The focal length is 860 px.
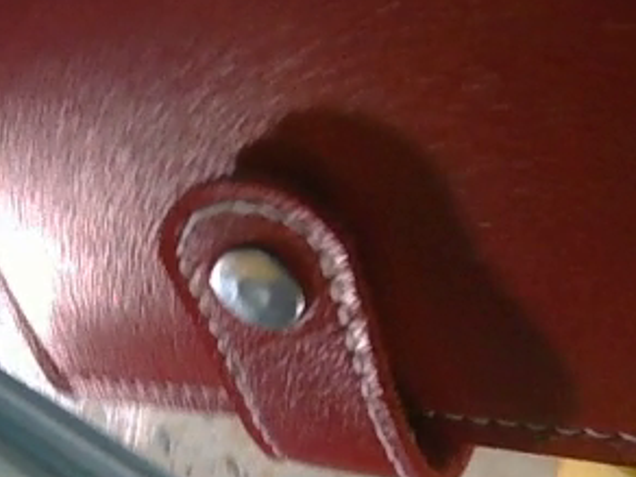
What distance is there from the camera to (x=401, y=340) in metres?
0.085

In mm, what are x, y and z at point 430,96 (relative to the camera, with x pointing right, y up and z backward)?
(9, 12, -71)

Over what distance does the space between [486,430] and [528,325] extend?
0.014 metres

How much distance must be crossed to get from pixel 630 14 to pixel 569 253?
2.0 cm

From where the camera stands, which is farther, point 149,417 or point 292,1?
point 149,417

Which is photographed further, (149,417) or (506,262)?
(149,417)

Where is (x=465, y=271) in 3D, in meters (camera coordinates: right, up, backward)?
(0.013, -0.003, -0.078)

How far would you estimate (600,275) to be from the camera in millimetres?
74

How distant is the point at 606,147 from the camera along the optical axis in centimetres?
6.8

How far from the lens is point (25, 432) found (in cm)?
18.3

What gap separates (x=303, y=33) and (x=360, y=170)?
0.043 ft

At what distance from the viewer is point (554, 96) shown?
6.8 centimetres

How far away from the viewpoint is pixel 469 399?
86 millimetres

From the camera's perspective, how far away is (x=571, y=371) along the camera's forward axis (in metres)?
0.080

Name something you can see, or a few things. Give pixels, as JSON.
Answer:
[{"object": "silver stud", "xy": [258, 288]}]

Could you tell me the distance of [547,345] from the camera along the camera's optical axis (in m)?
0.079

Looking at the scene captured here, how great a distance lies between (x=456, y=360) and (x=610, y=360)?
0.044ft
